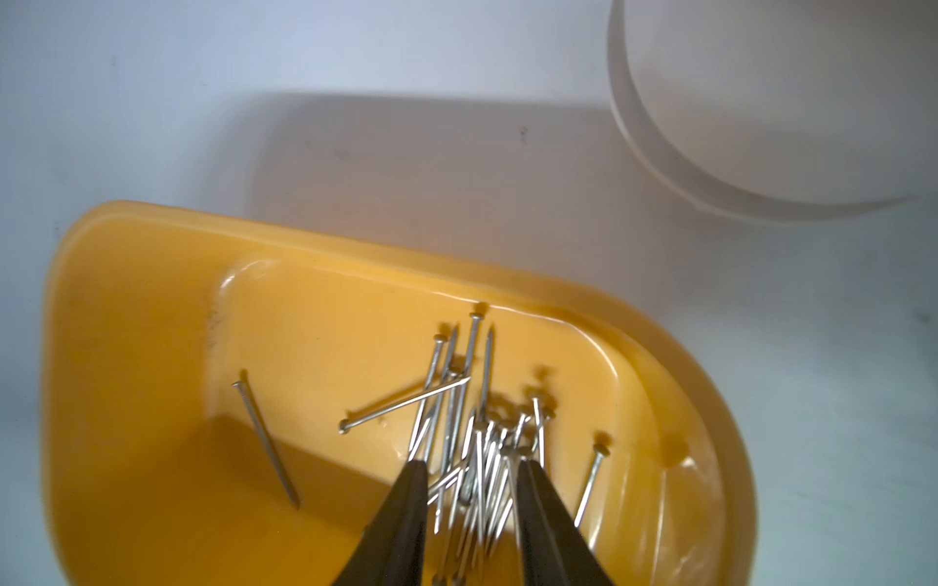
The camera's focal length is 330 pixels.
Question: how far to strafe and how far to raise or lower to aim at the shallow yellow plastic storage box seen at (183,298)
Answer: Left: 0.144 metres, up: 0.011 metres.

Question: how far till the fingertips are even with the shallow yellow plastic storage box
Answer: Approximately 0.081 metres.

